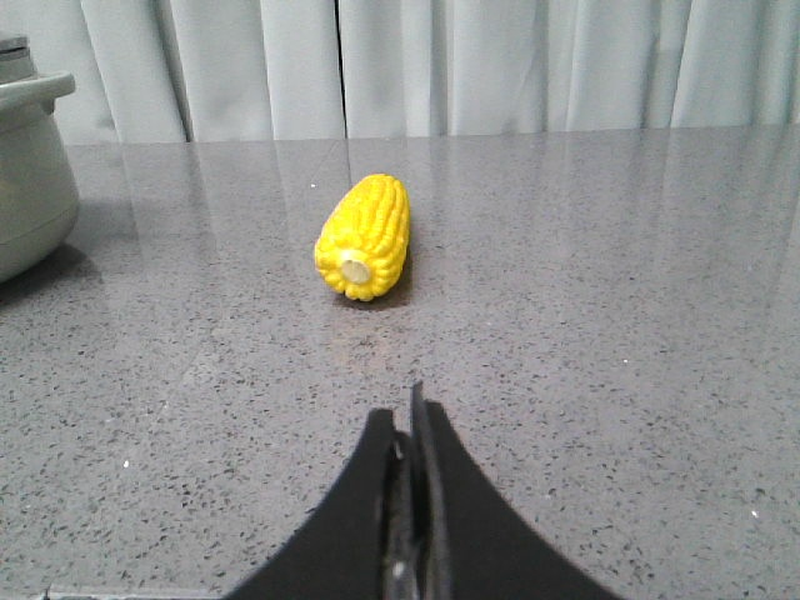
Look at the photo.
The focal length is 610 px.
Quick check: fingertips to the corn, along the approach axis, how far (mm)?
224 mm
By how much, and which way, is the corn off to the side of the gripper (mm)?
left: 23 mm
